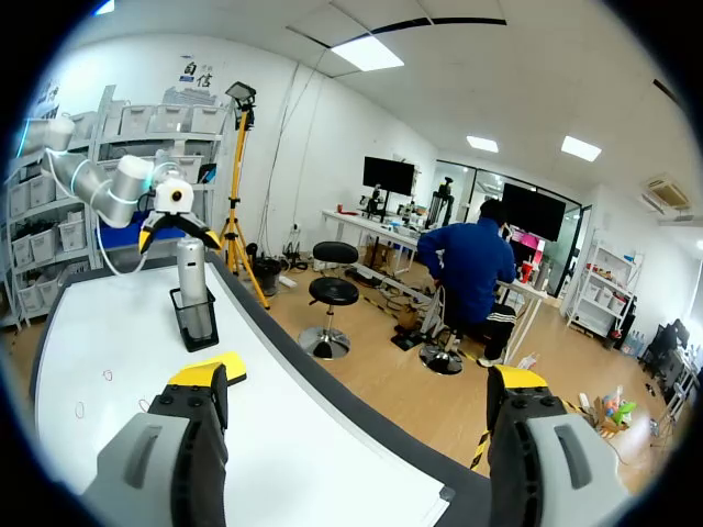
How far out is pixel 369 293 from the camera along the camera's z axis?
8.381 feet

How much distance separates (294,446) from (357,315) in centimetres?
187.9

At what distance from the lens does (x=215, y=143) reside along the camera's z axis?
5.201ft

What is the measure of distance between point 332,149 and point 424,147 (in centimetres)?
284.9

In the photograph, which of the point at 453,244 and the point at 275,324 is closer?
the point at 275,324

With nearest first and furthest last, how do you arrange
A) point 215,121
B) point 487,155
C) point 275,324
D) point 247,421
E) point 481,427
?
point 247,421, point 275,324, point 481,427, point 215,121, point 487,155

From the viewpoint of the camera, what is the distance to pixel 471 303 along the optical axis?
126.1cm

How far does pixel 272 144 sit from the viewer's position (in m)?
2.354

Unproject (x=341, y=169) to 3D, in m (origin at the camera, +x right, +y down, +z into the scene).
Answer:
(-0.245, -1.504, 3.283)

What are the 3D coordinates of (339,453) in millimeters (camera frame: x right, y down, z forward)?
(-23, 245, 234)

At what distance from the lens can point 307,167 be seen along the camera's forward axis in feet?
9.316

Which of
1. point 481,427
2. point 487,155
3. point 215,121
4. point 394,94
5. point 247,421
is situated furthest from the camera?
point 487,155

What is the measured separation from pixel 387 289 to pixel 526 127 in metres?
3.190

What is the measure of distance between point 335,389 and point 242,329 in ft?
0.759

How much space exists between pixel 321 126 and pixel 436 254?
247.4cm

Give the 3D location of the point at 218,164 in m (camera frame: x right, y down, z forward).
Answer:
(-1.353, -1.019, 1.789)

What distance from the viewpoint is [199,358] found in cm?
32.0

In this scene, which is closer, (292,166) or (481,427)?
(481,427)

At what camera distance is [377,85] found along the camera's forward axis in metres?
2.527

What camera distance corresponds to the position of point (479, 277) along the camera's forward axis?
1.205m

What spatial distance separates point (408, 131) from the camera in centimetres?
412.0

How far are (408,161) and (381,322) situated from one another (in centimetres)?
374.7

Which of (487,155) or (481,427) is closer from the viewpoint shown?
(481,427)
